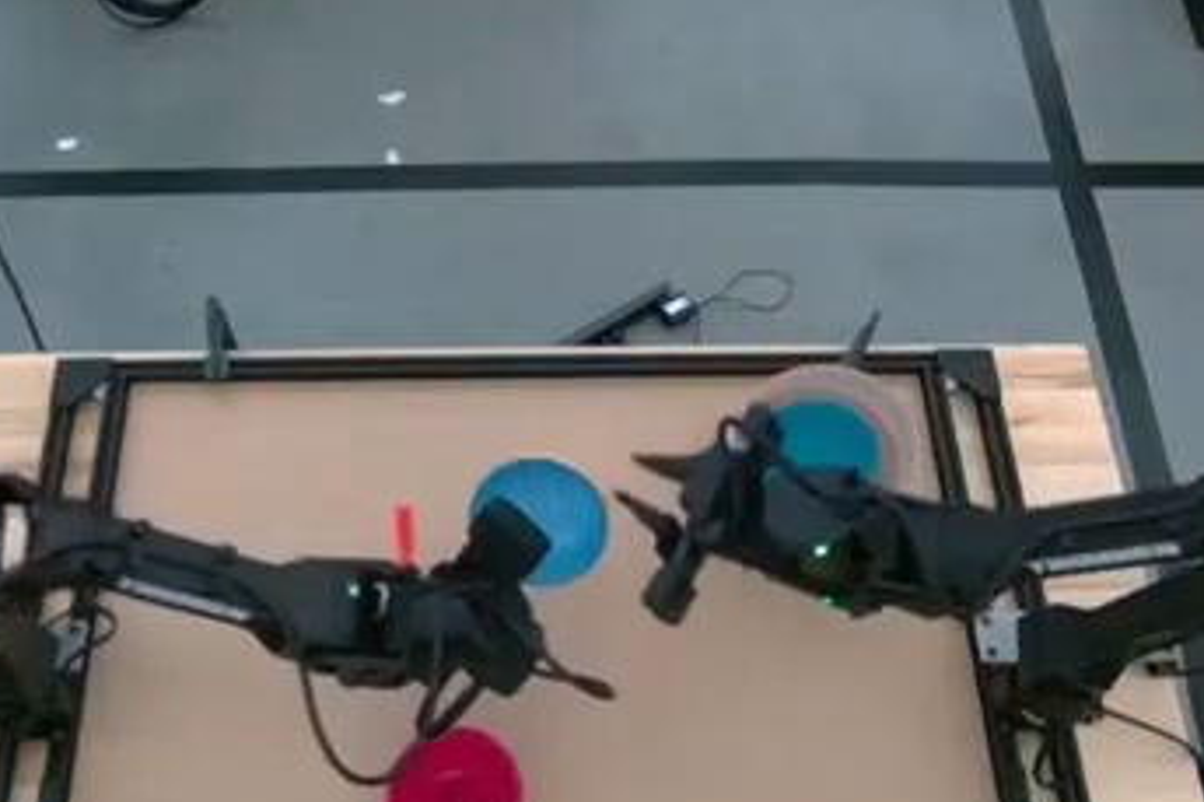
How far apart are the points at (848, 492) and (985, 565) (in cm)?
11.0
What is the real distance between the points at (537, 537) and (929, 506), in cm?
28.8
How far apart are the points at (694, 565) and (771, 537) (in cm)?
6.8
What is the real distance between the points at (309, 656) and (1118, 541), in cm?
53.7
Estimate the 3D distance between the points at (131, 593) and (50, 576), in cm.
5.4
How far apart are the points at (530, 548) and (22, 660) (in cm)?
41.5
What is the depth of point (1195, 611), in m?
0.790
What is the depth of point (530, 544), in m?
0.864
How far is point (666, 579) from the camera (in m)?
0.834
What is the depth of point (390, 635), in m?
0.788
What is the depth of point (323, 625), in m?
0.761
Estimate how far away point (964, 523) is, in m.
0.770
